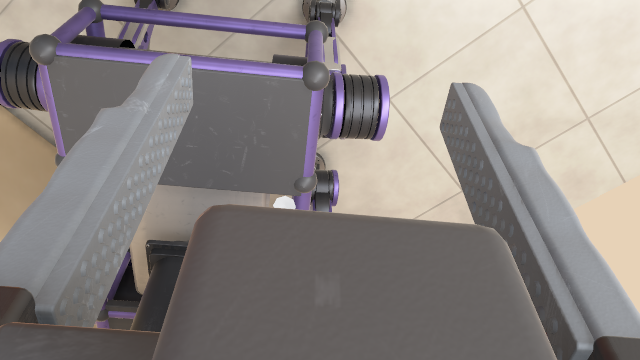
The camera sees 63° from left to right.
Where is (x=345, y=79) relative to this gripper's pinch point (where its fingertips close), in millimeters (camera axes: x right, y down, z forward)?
(34, -105, 519)

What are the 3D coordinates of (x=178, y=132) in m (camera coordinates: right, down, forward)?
(-0.041, -0.014, 0.151)

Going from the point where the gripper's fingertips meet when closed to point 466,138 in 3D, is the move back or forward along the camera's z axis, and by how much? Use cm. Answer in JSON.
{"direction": "back", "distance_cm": 2.2}

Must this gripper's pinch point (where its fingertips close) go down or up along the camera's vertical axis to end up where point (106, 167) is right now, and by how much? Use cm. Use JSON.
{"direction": "down", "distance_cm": 2.5}

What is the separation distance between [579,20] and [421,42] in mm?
343

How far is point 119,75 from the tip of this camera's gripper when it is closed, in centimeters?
48.5

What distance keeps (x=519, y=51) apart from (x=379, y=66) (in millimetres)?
316

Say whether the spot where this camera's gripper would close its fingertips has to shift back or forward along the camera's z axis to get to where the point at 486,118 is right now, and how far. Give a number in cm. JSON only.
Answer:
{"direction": "back", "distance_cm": 2.3}

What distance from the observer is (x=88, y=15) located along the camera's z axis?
0.665 metres

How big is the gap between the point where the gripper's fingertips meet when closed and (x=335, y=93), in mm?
511

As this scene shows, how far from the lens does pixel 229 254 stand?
45 millimetres

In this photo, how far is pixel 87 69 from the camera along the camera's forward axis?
0.581 meters

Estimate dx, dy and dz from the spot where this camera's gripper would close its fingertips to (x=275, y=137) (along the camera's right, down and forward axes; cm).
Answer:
(-5.4, -2.4, 46.6)

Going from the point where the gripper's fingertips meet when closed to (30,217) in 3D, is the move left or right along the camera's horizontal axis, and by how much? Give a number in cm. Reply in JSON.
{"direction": "left", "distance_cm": 5.2}

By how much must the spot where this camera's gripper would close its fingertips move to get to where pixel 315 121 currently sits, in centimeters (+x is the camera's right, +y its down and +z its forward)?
(-0.6, -4.2, 45.5)

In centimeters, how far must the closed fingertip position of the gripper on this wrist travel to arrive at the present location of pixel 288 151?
47.9

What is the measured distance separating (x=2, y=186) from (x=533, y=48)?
1.214 metres

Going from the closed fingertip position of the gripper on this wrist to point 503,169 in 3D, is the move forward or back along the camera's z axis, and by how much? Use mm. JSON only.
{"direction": "back", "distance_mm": 43}

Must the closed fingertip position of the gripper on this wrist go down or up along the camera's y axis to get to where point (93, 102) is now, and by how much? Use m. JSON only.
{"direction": "up", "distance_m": 0.063}

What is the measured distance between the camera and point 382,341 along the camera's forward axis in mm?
39
